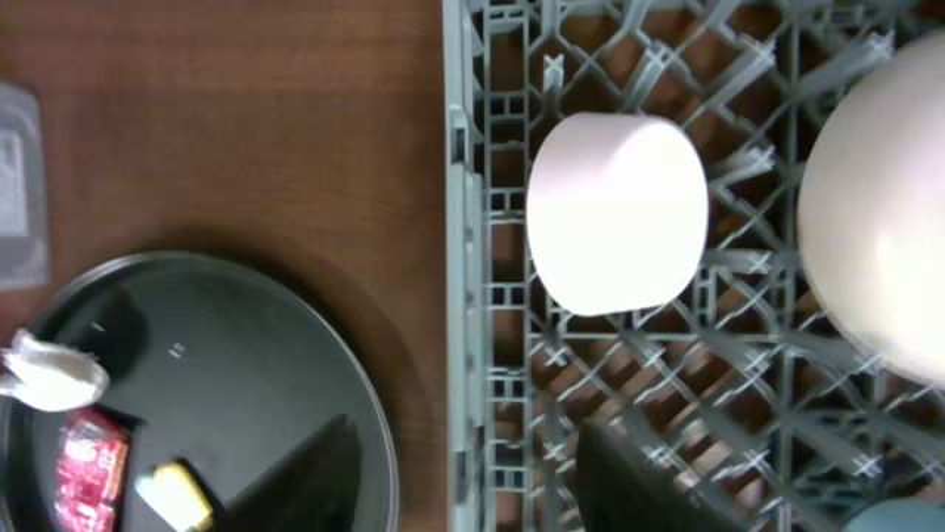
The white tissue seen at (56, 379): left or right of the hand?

left

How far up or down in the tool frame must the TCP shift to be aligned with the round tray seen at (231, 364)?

Down 16.9 cm.

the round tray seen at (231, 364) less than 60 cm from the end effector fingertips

Yep.

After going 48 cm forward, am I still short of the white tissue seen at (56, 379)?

Nope.

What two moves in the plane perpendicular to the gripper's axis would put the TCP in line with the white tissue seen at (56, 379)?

Left 32.6 cm and down 16.6 cm.

